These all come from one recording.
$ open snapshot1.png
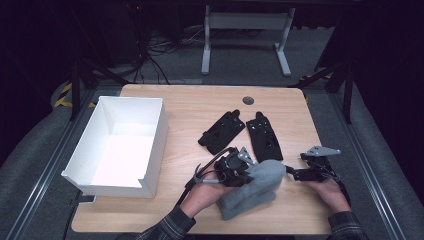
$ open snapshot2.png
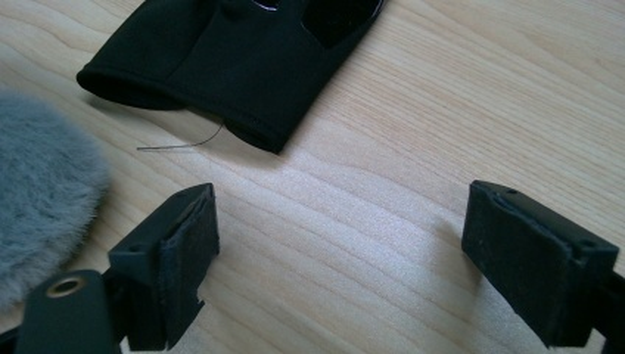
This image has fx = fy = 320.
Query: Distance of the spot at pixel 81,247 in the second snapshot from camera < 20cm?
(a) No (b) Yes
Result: (b) Yes
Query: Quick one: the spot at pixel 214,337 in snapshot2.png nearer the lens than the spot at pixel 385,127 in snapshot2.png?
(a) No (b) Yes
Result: (b) Yes
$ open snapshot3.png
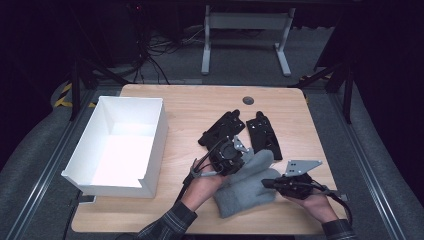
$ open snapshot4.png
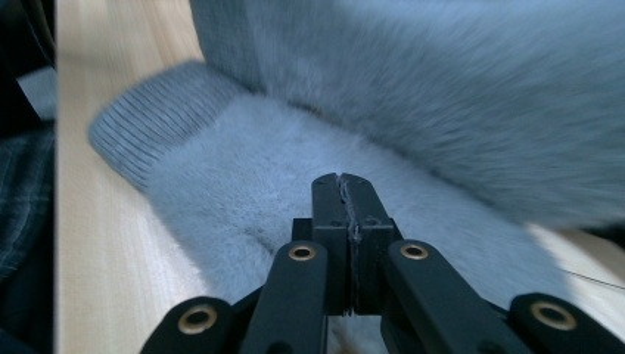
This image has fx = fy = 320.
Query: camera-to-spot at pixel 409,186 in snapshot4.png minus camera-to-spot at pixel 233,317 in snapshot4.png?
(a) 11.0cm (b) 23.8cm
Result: (a) 11.0cm
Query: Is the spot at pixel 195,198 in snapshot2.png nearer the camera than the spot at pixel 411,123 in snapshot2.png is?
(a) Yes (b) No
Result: (a) Yes
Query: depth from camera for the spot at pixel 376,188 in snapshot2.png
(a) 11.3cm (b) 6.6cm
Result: (a) 11.3cm
